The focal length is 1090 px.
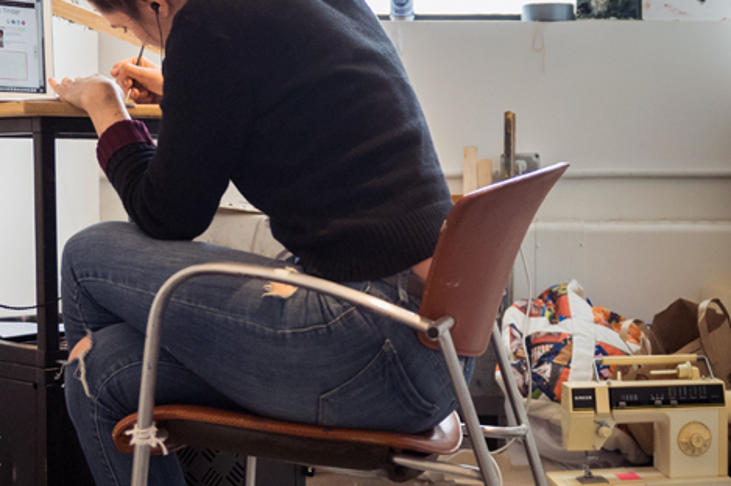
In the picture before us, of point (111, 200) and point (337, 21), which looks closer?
point (337, 21)

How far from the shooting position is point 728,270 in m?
2.83

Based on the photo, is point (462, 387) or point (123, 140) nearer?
point (462, 387)

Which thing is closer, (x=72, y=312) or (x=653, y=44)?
(x=72, y=312)

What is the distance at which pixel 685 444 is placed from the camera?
2.30 meters

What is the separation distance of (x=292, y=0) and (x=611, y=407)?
1321mm

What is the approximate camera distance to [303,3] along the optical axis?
51.7 inches

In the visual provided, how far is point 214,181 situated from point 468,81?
172 centimetres

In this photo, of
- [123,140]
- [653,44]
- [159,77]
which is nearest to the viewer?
[123,140]

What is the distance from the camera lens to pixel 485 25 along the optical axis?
2924 millimetres

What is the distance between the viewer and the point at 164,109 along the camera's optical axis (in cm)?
131

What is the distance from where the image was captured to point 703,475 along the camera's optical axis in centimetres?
231

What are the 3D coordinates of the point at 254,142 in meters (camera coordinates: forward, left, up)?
(1.33, 0.13, 0.12)

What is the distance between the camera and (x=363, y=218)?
1286 millimetres

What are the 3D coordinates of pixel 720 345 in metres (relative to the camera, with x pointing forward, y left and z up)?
(2.62, -0.87, -0.25)

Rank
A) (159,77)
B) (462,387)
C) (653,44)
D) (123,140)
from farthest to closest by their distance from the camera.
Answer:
(653,44) → (159,77) → (123,140) → (462,387)

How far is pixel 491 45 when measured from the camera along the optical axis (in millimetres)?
2930

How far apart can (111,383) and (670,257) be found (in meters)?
1.85

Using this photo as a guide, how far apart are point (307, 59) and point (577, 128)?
1.75 m

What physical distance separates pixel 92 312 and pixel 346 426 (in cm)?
39

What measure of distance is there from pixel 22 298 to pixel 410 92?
4.60ft

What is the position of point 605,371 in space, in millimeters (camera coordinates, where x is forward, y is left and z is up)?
(2472, -552, -296)

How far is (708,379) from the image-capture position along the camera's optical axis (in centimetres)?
238
